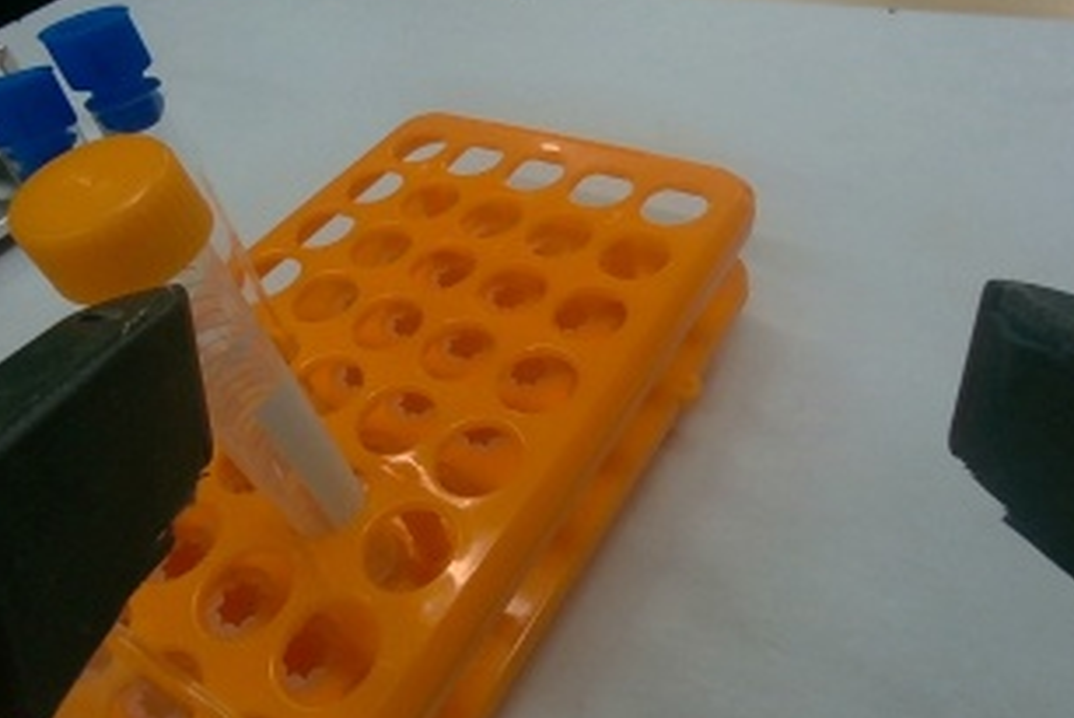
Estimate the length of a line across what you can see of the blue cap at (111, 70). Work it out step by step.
Actual size ≈ 1.4 cm
Opposite edges: (78, 86), (148, 54)
Size in the image = √((148 - 78)² + (86 - 54)²) = 77 px
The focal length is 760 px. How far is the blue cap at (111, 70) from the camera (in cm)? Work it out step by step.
Distance from the camera = focal length × actual size / size in the image = 760 × 1.4 / 77 = 13.8 cm
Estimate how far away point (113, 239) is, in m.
0.09
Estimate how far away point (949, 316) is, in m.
0.22
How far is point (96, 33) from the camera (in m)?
0.13
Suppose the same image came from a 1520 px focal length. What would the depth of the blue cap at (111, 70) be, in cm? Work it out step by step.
Distance from the camera = focal length × actual size / size in the image = 1520 × 1.4 / 77 = 27.6 cm
